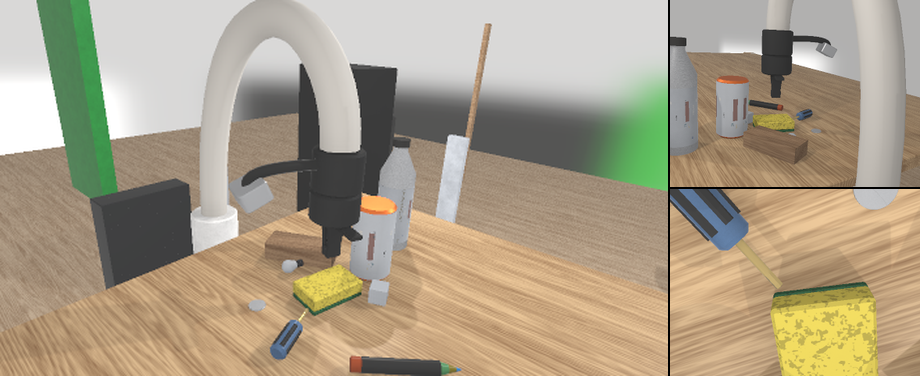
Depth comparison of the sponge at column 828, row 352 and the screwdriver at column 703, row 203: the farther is the sponge.
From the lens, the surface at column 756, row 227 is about 18 cm away.
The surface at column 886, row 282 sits 19 cm from the camera.
